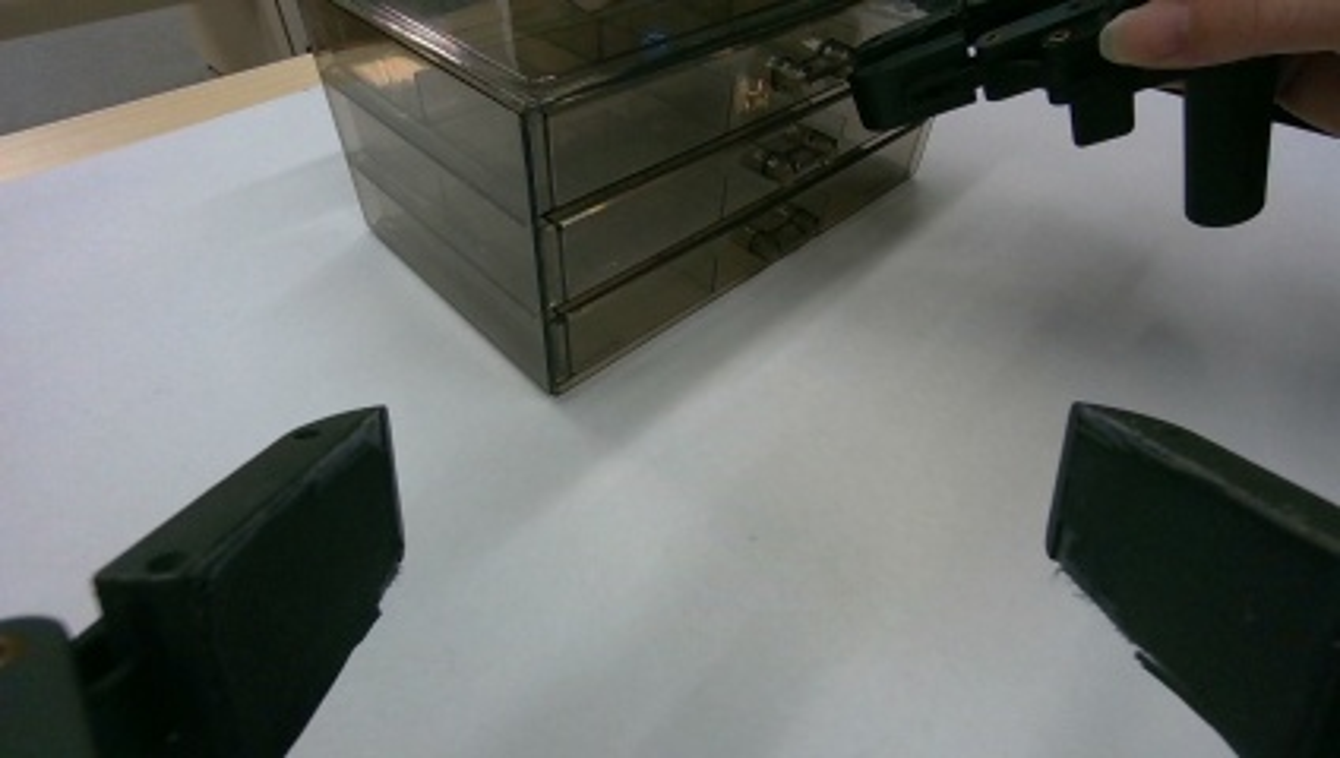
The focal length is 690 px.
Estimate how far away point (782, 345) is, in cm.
26.8
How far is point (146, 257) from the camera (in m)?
0.28
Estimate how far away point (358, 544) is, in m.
0.08
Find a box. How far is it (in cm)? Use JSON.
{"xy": [608, 150], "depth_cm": 19.3}
